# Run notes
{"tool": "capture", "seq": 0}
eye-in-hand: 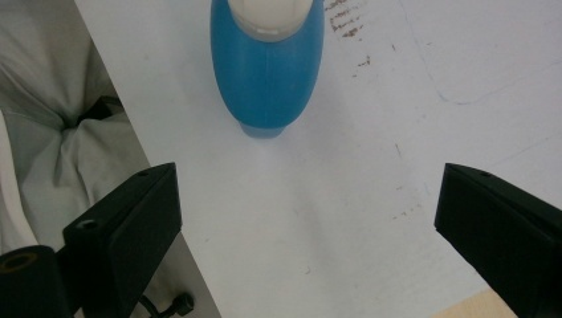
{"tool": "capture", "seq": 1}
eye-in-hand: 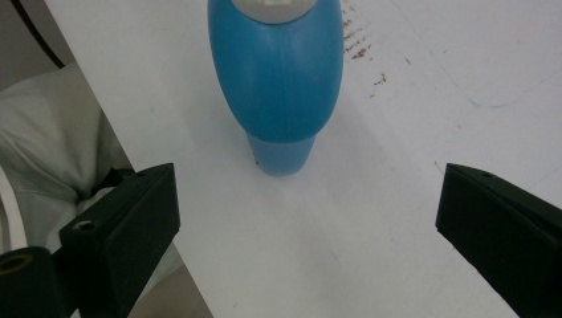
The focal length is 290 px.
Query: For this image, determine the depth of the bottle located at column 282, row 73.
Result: Approx. 107 millimeters
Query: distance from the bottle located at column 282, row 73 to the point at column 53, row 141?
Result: Approx. 426 millimeters
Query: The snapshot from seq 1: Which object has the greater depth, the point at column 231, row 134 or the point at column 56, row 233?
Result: The point at column 56, row 233
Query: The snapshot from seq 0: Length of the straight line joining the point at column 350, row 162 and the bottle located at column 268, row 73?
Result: Approx. 187 millimeters
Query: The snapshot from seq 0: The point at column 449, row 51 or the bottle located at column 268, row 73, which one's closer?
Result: The bottle located at column 268, row 73
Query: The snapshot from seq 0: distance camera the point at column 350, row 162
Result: Approx. 296 millimeters
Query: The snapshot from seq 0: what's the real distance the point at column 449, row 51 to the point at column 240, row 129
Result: Approx. 233 millimeters
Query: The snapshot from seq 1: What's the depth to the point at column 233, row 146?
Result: Approx. 263 millimeters
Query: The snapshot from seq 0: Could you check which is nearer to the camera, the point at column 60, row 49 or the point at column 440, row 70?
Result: The point at column 440, row 70
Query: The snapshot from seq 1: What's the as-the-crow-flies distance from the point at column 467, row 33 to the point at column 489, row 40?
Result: Approx. 23 millimeters
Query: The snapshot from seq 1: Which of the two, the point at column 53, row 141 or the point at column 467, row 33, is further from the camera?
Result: The point at column 53, row 141
